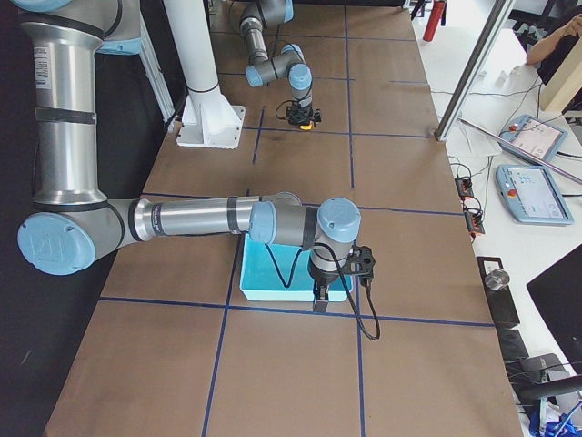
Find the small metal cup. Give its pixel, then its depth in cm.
(496, 279), 108.6 cm
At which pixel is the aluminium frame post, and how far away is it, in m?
(499, 14), 1.019 m
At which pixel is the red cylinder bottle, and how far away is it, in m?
(433, 22), 2.030 m
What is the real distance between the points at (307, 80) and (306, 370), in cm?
93.3
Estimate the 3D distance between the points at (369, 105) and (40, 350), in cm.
153.4
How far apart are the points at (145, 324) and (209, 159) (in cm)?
67.5
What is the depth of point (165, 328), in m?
0.99
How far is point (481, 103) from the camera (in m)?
1.76
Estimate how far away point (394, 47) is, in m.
1.87
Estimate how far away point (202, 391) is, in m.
0.89
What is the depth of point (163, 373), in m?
0.92
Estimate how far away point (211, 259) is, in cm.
111.6
